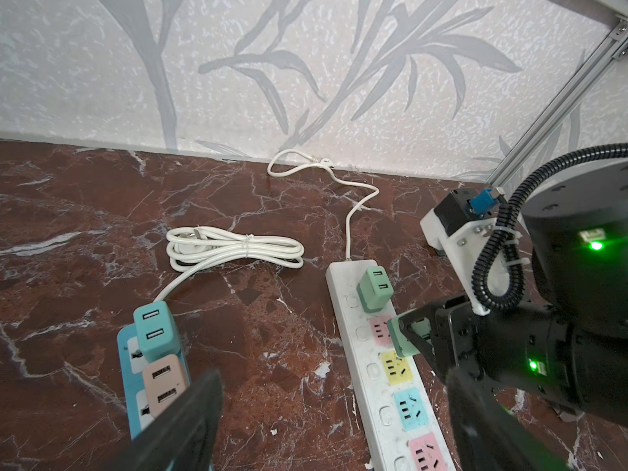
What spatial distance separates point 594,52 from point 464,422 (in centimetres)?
78.9

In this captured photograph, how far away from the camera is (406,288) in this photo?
0.424m

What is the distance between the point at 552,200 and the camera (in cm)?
12.5

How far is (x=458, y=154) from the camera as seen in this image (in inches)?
25.59

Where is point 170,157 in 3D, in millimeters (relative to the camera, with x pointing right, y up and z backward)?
(-248, 129, -486)

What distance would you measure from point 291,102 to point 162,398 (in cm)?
45.4

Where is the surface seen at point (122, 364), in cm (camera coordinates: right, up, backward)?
(-17.9, -11.3, -26.7)

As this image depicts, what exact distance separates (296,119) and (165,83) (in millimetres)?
219

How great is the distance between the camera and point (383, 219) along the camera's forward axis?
514mm

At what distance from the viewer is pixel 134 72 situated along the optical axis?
430mm

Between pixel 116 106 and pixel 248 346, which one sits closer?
pixel 248 346

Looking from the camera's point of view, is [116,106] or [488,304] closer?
[488,304]

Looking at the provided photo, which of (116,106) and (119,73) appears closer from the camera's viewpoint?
(119,73)

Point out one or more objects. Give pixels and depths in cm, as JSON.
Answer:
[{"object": "blue power strip", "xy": [126, 367], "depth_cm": 26.5}, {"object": "pink plug", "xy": [164, 379], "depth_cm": 22.5}, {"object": "teal plug", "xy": [155, 330], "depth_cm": 24.5}]

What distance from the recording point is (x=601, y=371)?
0.403ft

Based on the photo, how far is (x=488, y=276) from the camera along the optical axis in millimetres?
186

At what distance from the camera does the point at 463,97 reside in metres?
0.541

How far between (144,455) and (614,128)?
2.691 feet
